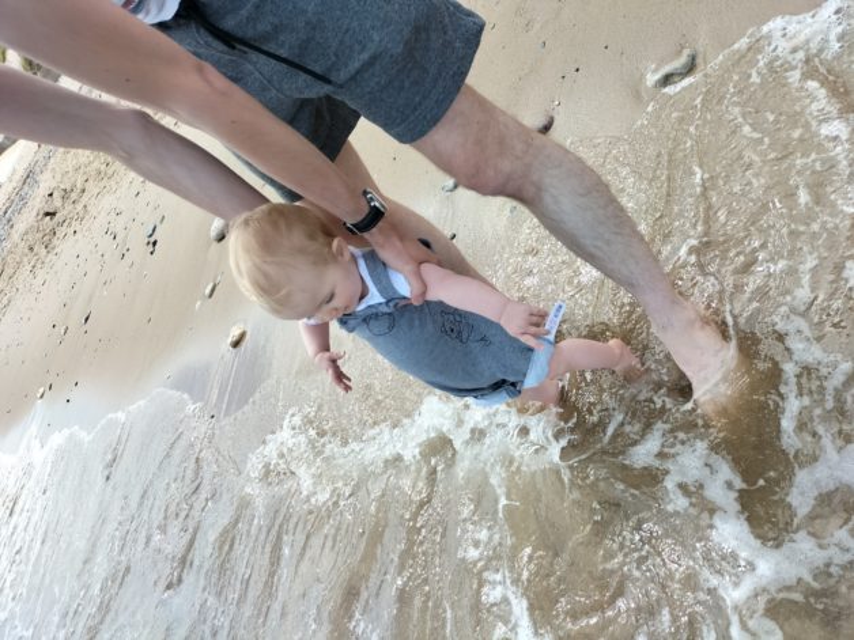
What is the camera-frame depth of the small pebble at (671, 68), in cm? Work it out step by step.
Opposite edges: (647, 85), (696, 52)
Actual span parallel to the image plane ≈ 21.5 cm
Span in the image = √((696 − 647)² + (85 − 52)²) = 59 px
Focal length ≈ 670 px
Depth = focal length × actual span ÷ span in the image = 670 × 21.5 ÷ 59 = 244.2 cm
